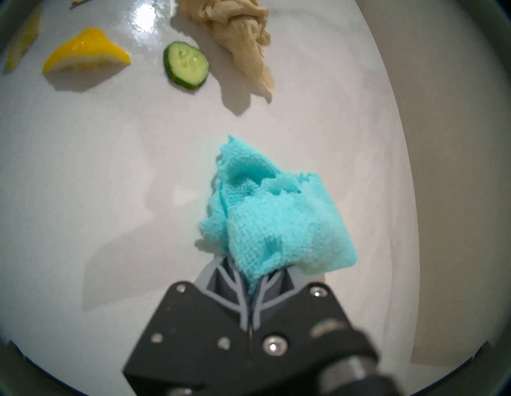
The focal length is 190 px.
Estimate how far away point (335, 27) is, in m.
0.28
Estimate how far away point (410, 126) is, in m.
0.60
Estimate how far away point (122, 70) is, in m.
0.08
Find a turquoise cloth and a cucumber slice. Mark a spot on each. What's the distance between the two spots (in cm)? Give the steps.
Turquoise cloth: pixel (275, 219), depth ≈ 8.9 cm
Cucumber slice: pixel (187, 66), depth ≈ 10.4 cm
Difference across the image ≈ 9.9 cm
Depth difference = 10.4 - 8.9 = 1.5 cm
Distance = √(difference across the image² + depth difference²) = √(9.9² + 1.5²) = 10.0 cm
